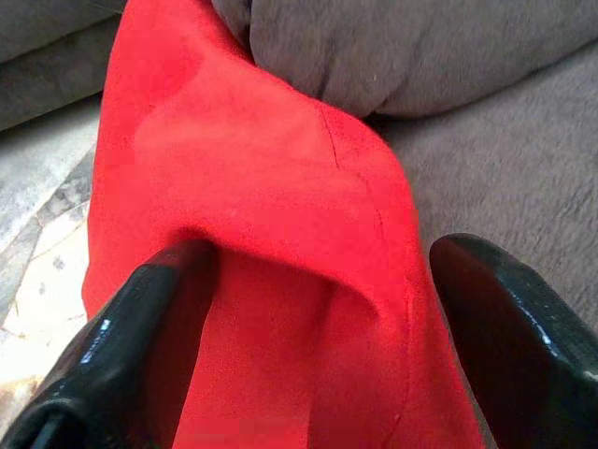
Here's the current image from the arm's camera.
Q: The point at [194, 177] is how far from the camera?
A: 10.4 cm.
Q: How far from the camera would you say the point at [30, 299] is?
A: 67.7 cm.
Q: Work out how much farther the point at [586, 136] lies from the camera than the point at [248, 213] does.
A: 3.8 cm.
